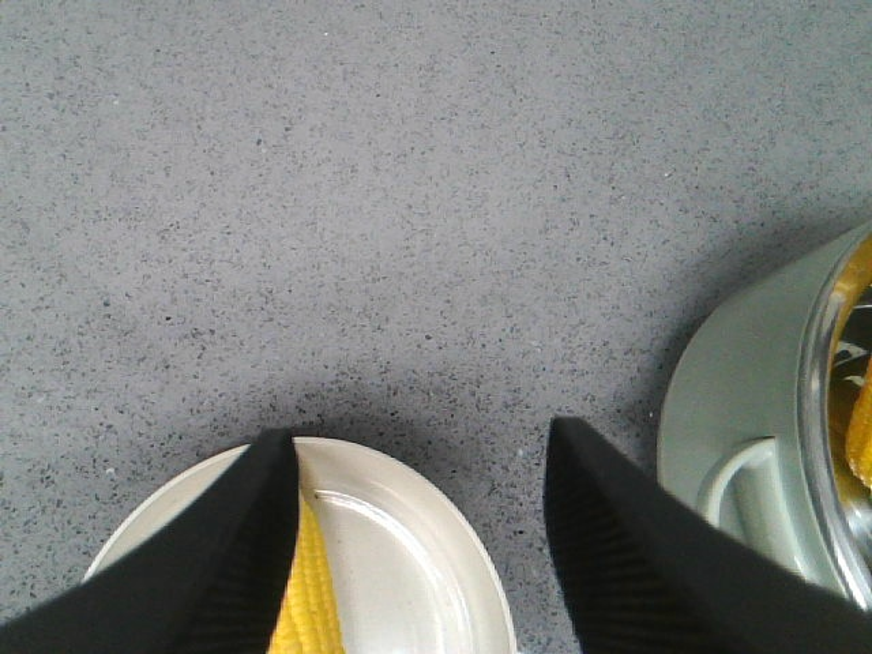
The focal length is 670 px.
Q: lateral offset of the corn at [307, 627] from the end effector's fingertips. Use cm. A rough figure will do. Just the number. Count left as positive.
4

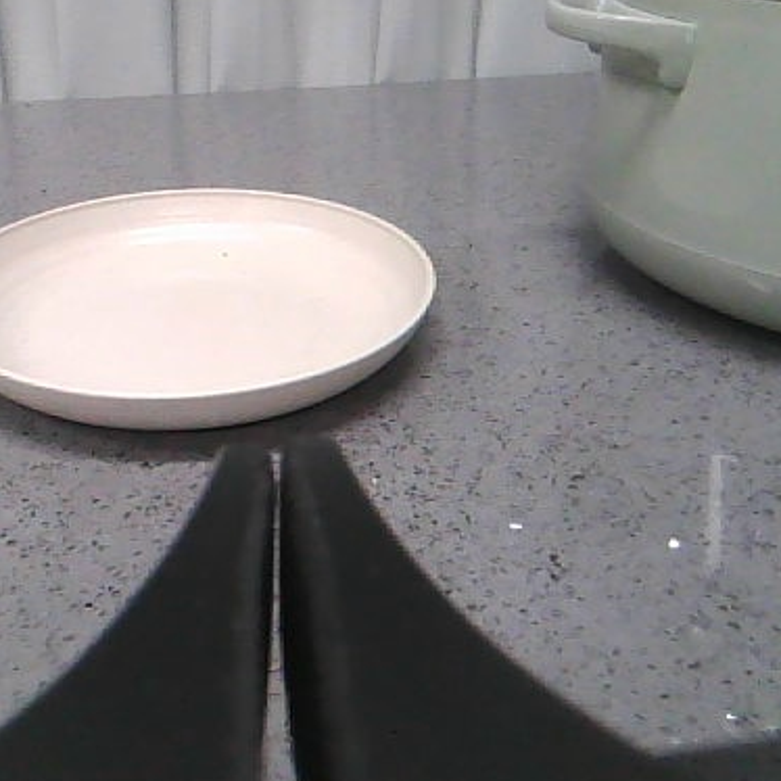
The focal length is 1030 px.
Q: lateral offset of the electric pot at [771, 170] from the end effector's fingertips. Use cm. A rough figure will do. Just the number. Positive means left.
-18

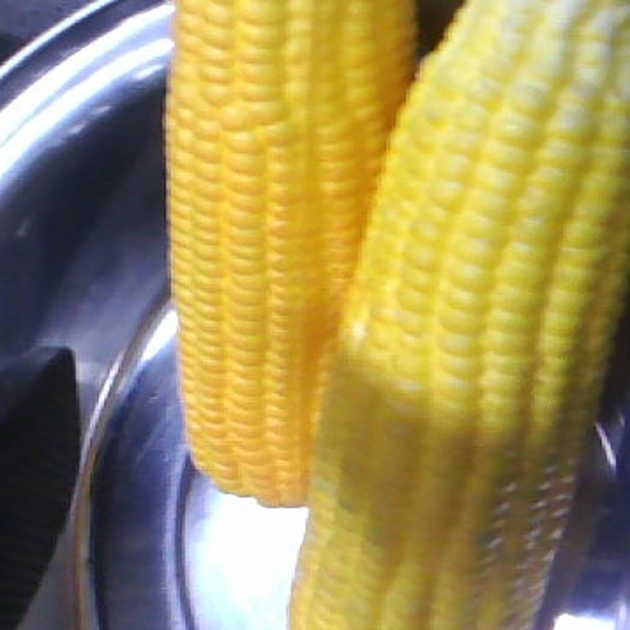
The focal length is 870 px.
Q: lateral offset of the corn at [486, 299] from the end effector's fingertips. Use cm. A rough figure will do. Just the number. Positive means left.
-2

